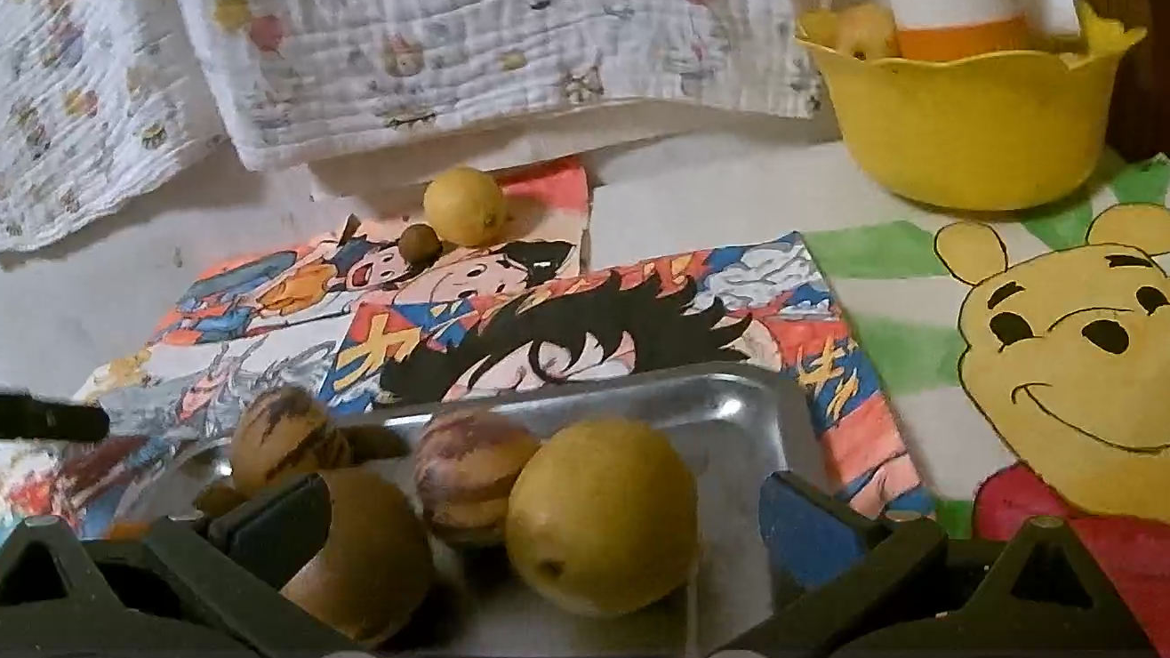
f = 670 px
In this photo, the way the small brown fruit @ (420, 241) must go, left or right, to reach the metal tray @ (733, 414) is right.
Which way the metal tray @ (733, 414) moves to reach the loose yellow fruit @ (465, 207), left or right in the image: left.
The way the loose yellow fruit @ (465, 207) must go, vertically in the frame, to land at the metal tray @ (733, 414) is down.
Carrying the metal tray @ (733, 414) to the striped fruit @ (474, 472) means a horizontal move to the left in the frame.
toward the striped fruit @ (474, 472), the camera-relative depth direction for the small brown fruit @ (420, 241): closer
